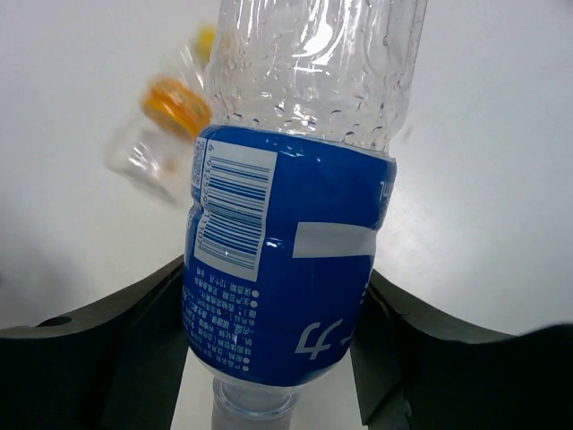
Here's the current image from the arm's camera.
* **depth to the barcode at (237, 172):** 0.08 m.
